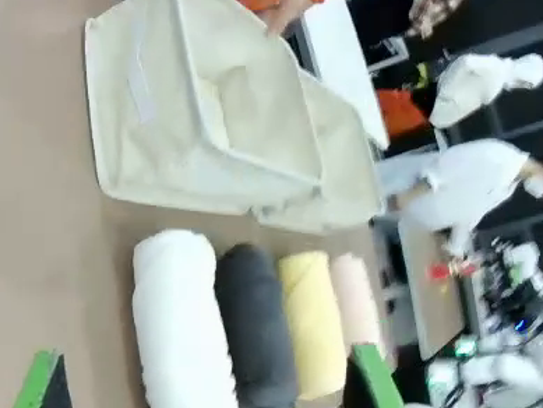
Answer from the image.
How far back from the lens is the surface at (x=133, y=320)? Answer in a sentence.

The estimated depth of the surface at (x=133, y=320) from the camera is 0.477m.

From the camera's point of view, is the surface at (x=64, y=146) more than 0.7m away? Yes or no?

No

What's the range from the camera to the surface at (x=161, y=215)? Answer in a sentence.

Relative to the camera, the surface at (x=161, y=215) sits at a depth of 0.560m.

How far from the camera would you say the surface at (x=468, y=69) is? Answer in a sentence.

From the viewpoint of this photo, the surface at (x=468, y=69) is 3.131m away.

camera to the surface at (x=426, y=241) distance pls
Answer in a sentence.

In this image, the depth of the surface at (x=426, y=241) is roughly 2.509m.

Would you say the surface at (x=310, y=306) lies more than 1m from where the camera is? Yes or no?

No

The surface at (x=504, y=0): less than 9m from camera? Yes or no?

Yes

